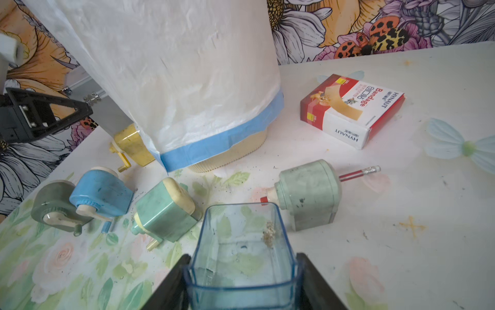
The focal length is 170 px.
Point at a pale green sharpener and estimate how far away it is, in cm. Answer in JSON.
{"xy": [167, 214], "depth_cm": 24.3}
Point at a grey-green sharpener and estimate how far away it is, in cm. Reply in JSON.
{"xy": [306, 192], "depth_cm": 19.1}
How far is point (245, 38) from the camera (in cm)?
17.5
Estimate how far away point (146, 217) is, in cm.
23.9
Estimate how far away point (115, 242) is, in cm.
32.1
